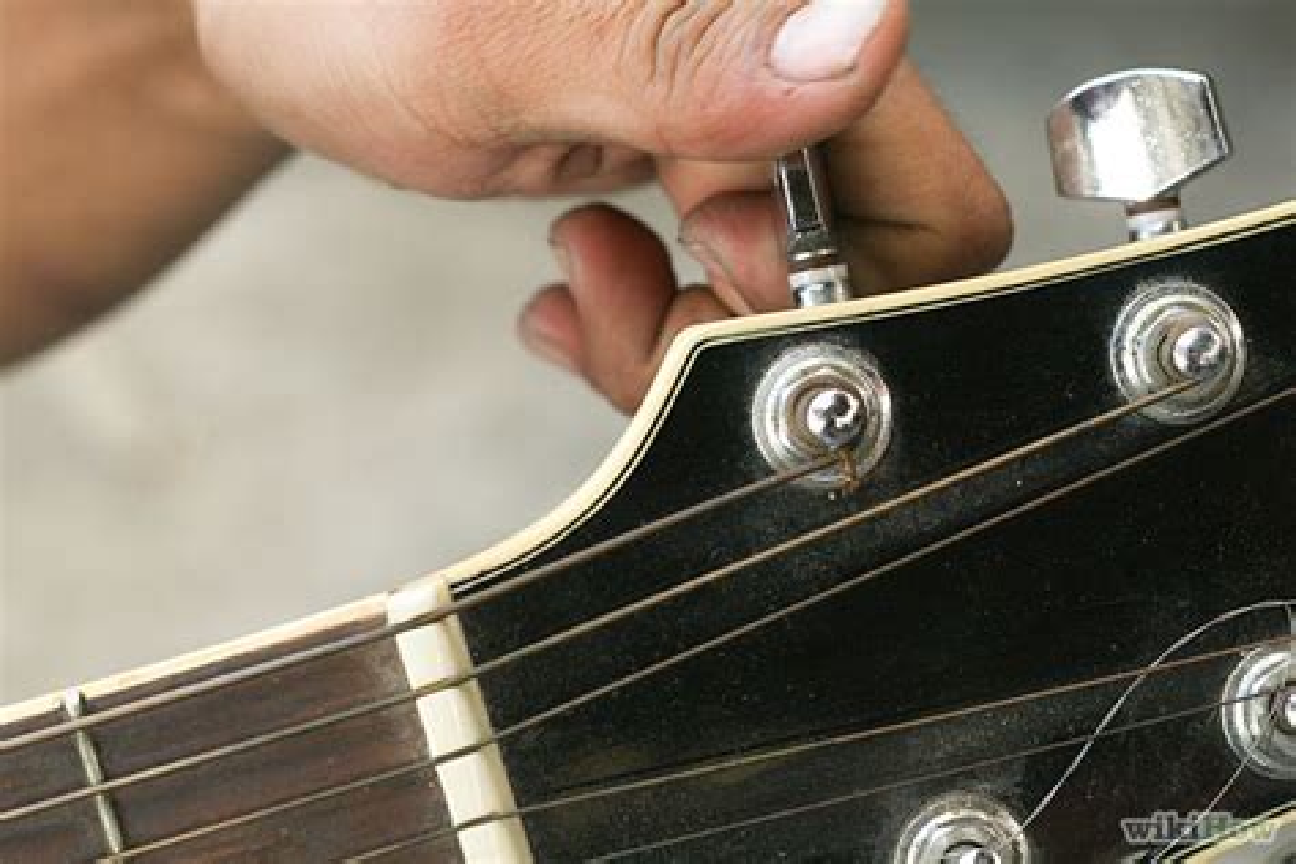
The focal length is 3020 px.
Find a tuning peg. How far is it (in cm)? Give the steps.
Pixel: (1138, 143)
Opposite edges: (1054, 162), (1223, 121)
Apparent size = √((1223 − 1054)² + (162 − 121)²) = 174 px
Physical size ≈ 1.9 cm
Distance = focal length × physical size / apparent size = 3020 × 1.9 / 174 = 33.0 cm
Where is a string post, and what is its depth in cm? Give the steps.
Pixel: (821, 411)
Opposite edges: (753, 411), (889, 414)
Apparent size = √((889 − 753)² + (414 − 411)²) = 136 px
Physical size ≈ 1.4 cm
Distance = focal length × physical size / apparent size = 3020 × 1.4 / 136 = 31.1 cm
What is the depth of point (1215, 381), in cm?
31.6
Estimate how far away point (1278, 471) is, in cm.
32.2
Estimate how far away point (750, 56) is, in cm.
33.1
